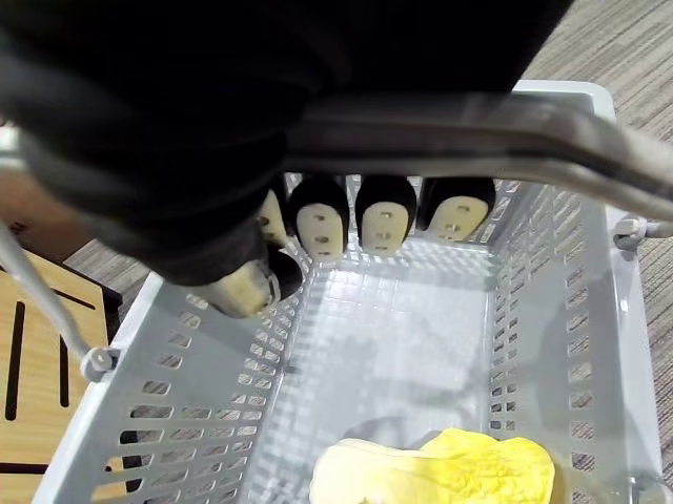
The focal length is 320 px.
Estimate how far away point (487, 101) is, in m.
0.061
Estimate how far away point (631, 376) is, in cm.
12.8
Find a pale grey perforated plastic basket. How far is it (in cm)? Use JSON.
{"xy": [508, 333], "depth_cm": 27.3}
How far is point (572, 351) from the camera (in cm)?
17.3
